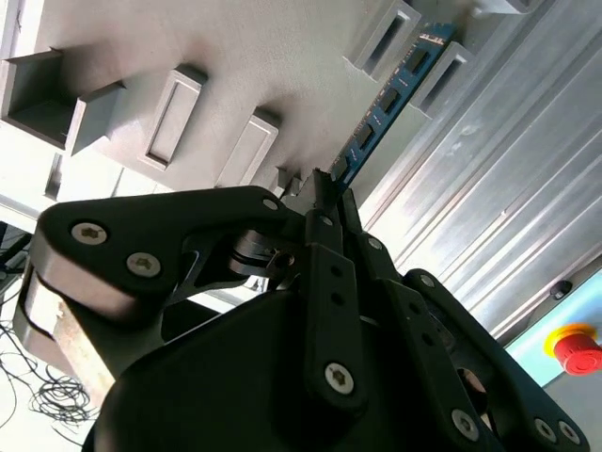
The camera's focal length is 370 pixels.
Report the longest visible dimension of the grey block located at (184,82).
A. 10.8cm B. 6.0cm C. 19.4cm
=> B
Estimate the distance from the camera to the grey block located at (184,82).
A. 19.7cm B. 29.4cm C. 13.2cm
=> A
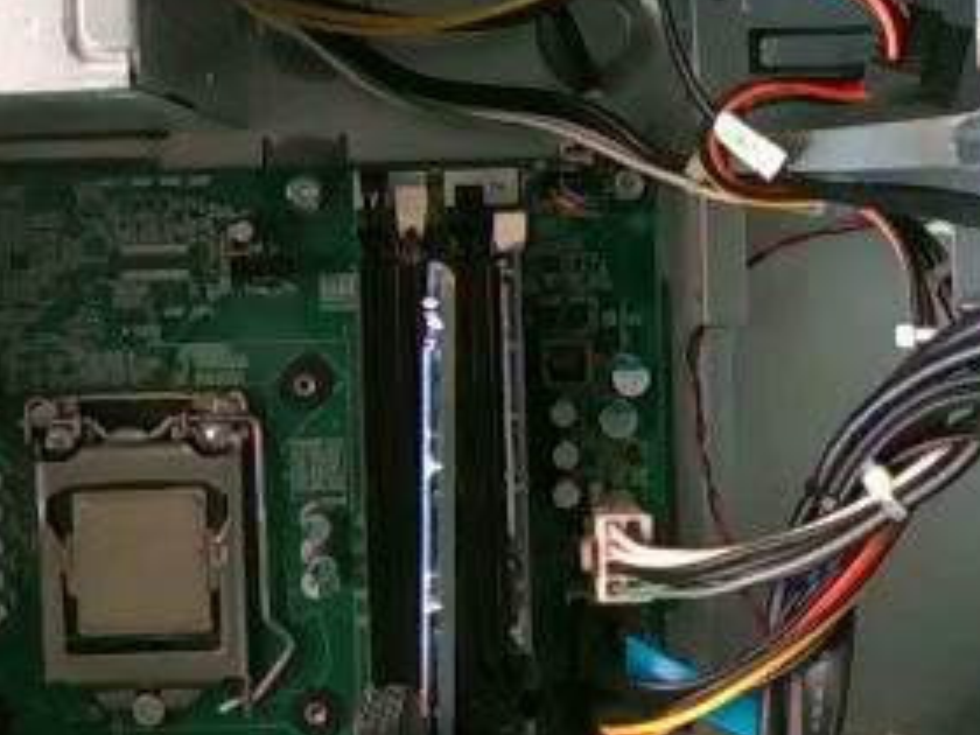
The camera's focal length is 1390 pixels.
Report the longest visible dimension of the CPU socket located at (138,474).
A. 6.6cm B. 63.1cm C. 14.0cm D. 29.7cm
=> A
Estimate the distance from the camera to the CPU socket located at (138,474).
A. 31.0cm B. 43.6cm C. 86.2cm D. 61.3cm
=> A
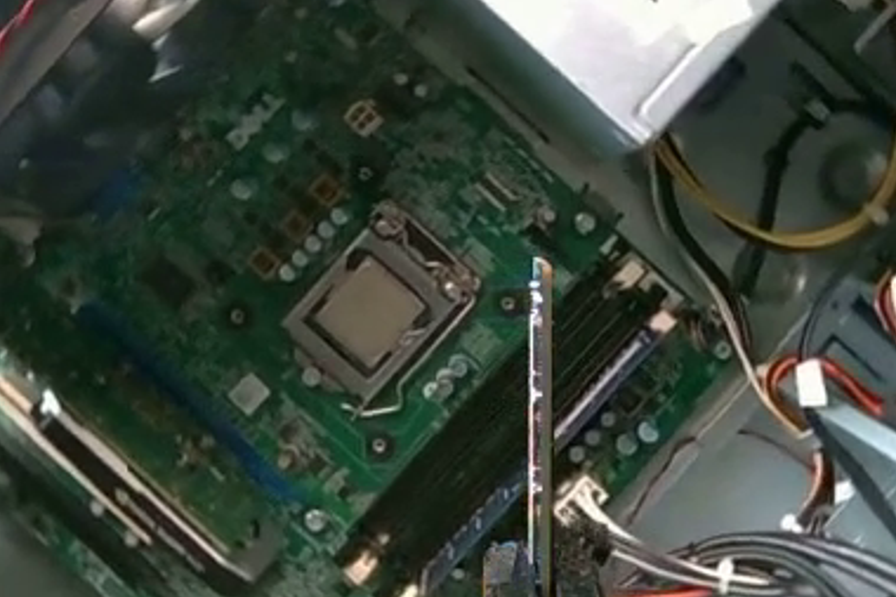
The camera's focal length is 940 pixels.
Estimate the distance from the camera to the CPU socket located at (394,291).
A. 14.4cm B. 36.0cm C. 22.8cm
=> B
